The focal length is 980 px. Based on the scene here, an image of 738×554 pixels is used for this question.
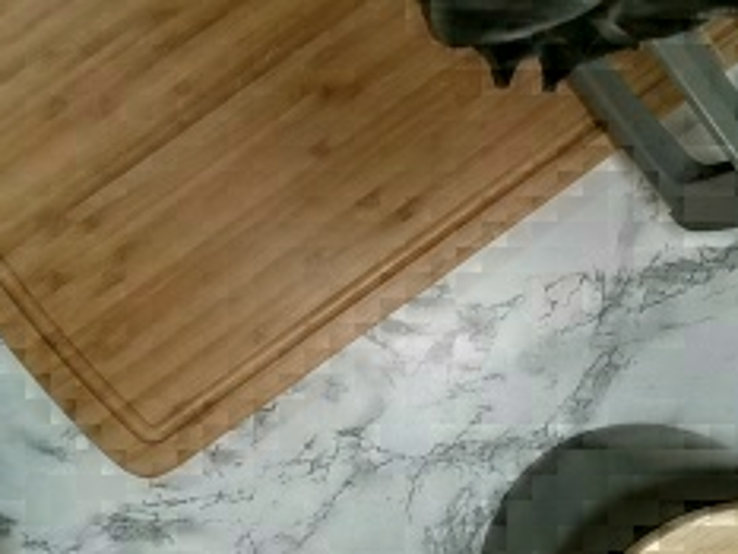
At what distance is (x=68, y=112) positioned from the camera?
492 millimetres

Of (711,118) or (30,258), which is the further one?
(30,258)

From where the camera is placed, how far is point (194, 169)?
0.489 metres

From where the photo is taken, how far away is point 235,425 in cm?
49.8

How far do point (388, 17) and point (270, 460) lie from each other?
0.760ft

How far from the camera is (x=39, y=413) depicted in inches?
19.75

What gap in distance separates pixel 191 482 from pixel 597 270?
23.2 centimetres

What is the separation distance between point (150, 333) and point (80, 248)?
56 millimetres

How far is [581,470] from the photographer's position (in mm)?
440

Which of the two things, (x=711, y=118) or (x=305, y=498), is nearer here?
(x=711, y=118)

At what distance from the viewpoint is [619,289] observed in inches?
19.61

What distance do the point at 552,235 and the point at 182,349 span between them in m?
0.196

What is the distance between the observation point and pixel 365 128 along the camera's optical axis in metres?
0.485

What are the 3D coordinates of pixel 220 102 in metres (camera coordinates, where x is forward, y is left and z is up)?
(0.489, 0.075, 0.088)

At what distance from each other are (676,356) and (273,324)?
0.203 m

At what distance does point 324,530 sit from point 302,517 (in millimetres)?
13

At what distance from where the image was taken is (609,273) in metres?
0.498

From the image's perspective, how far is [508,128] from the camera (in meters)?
0.483

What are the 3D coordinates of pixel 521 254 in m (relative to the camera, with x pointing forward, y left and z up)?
(0.500, -0.078, 0.011)

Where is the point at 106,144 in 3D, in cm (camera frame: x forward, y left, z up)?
(49.1, 13.3, 6.7)

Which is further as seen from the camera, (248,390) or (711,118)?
(248,390)
